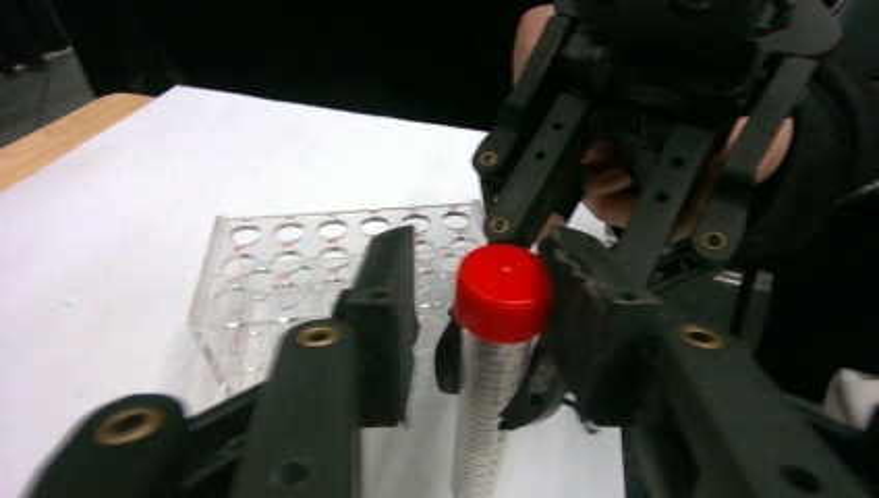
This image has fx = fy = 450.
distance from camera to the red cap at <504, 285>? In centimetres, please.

Approximately 9.3 centimetres.

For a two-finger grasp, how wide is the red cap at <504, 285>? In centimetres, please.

Roughly 1.9 centimetres.

